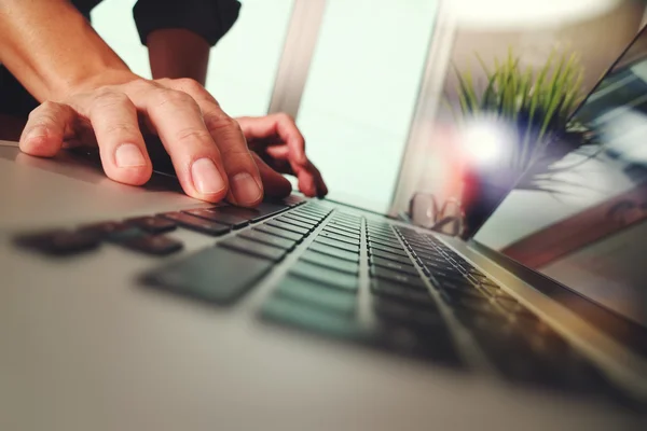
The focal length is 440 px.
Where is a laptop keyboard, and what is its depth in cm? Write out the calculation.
Pixel: (345, 284)
Endpoints: (22, 237), (604, 379)
Span in the image = √((604 - 22)² + (379 - 237)²) = 599 px
Actual span ≈ 12.2 cm
Depth = focal length · actual span / span in the image = 440 · 12.2 / 599 = 9.0 cm
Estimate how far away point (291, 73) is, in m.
0.630
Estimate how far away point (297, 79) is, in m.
0.632
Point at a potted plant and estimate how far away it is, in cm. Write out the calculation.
Pixel: (521, 120)
Endpoints: (465, 234), (553, 51)
Span in the image = √((553 - 465)² + (234 - 51)²) = 203 px
Actual span ≈ 20.5 cm
Depth = focal length · actual span / span in the image = 440 · 20.5 / 203 = 44.4 cm
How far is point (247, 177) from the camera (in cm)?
16.2
